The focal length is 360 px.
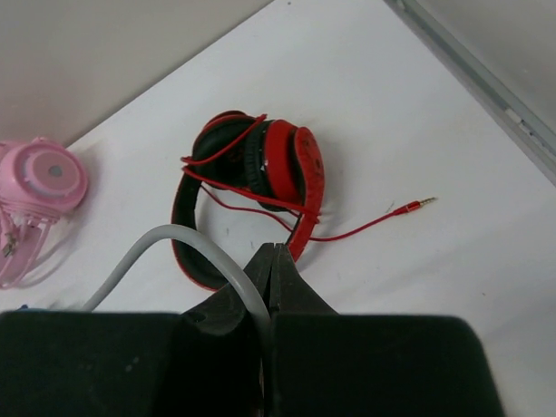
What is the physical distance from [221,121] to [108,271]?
0.838 feet

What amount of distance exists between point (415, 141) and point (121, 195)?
387mm

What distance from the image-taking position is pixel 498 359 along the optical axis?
26.2 centimetres

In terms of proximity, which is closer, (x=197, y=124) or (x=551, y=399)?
(x=551, y=399)

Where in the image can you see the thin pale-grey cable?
(162, 237)

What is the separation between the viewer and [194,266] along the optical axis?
0.364m

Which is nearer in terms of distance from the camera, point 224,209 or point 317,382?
point 317,382

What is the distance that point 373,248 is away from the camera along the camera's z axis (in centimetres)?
33.1

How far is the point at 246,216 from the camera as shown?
0.401 meters

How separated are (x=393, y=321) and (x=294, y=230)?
28.6cm

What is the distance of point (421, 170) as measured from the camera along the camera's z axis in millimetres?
337

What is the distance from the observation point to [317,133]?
0.400 m

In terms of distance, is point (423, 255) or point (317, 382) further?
point (423, 255)

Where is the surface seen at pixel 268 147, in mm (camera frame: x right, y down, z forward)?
(-8, -53, 311)

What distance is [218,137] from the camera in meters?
0.349

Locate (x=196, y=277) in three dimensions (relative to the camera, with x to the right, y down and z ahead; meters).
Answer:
(-0.080, 0.069, 0.354)

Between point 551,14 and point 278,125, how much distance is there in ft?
0.752

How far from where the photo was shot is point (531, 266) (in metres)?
0.273
